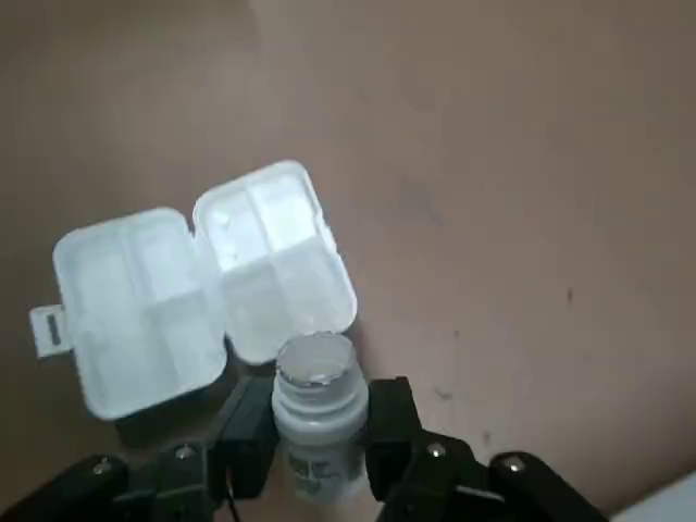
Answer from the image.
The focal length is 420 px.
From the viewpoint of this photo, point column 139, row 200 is 27.2 cm away.
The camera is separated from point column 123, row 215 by 27.0 cm.
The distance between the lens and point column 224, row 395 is 24.5 cm.
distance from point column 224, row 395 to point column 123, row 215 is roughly 13.3 cm
